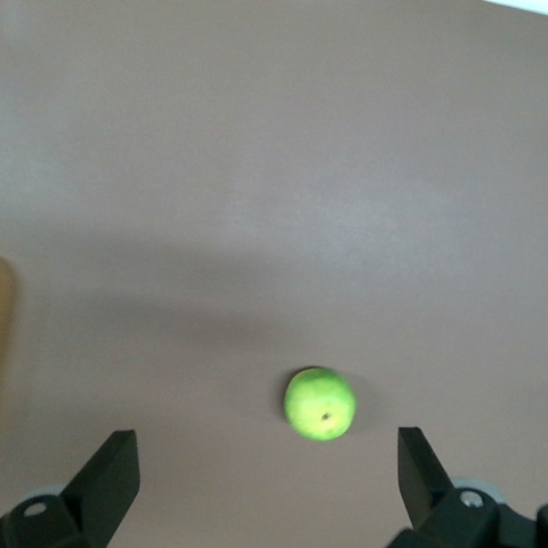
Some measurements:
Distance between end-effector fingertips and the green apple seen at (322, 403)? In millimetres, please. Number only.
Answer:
317
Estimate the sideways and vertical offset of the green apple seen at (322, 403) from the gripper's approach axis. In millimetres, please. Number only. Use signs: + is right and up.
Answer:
40, -111
